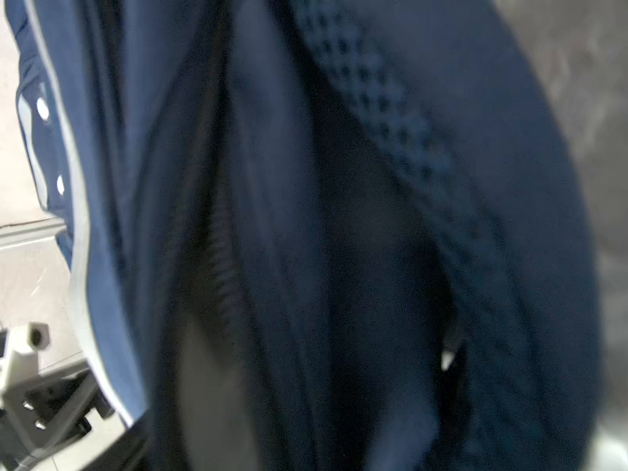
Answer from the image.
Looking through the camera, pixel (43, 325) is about 12.7 in away.
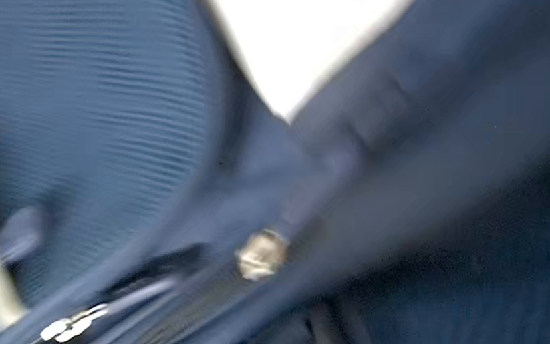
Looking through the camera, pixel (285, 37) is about 4.6 in away.
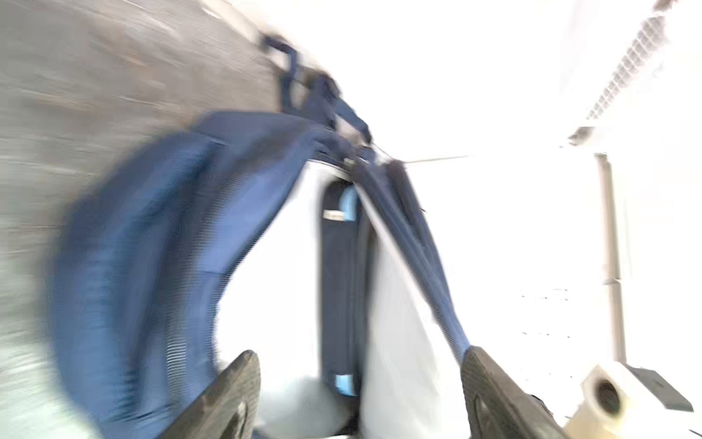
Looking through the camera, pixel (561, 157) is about 25.0 in away.
